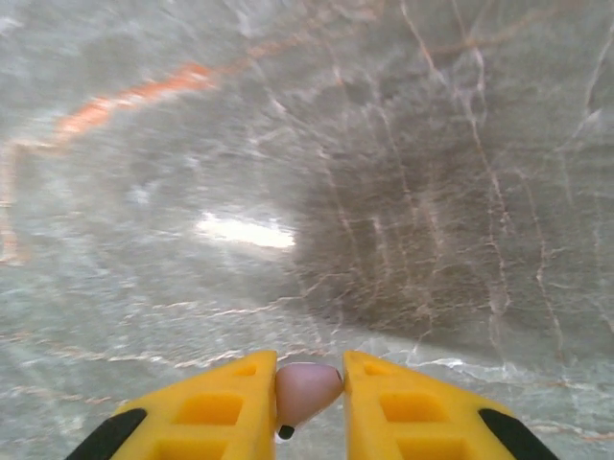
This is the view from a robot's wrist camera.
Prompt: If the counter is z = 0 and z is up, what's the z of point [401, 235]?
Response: Point [401, 235] is 0.0 cm above the counter.

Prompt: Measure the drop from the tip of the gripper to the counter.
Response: The tool tip's height over the counter is 1.6 cm.

